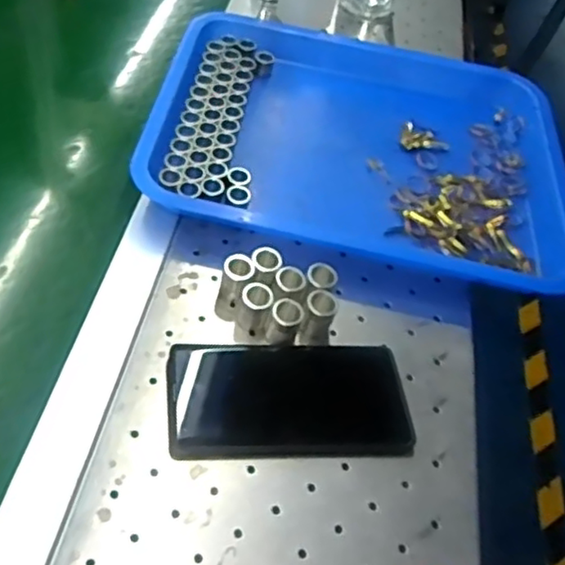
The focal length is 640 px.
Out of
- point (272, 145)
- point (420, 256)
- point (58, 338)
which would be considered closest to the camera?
point (58, 338)

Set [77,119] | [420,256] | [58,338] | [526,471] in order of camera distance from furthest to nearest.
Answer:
[526,471], [77,119], [420,256], [58,338]

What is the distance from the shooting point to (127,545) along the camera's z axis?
1.260 ft

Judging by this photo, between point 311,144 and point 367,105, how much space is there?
0.084 metres

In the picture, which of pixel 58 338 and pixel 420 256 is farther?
pixel 420 256

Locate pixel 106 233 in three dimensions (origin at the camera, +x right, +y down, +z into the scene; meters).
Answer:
(-0.145, -0.040, 0.516)

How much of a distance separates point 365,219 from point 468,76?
23.2 cm

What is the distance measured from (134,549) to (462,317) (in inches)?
11.88

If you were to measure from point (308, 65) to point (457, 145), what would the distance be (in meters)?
0.177

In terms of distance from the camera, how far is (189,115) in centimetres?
57.8

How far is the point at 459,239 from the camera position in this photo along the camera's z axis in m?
0.571

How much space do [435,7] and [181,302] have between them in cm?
57.1

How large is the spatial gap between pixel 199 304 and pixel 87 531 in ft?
0.572

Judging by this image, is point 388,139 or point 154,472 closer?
point 154,472

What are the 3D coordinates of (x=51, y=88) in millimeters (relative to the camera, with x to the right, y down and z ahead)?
(-378, -318, 996)

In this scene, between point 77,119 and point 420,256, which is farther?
point 77,119

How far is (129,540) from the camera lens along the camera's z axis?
38.6cm

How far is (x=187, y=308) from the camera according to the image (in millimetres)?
485

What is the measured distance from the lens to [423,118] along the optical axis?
25.96 inches

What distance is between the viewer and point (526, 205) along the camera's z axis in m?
0.618

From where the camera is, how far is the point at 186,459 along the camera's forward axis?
42.0 centimetres

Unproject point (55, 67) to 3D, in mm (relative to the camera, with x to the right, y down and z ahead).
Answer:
(-367, -347, 979)

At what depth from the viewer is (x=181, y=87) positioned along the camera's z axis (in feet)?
1.940
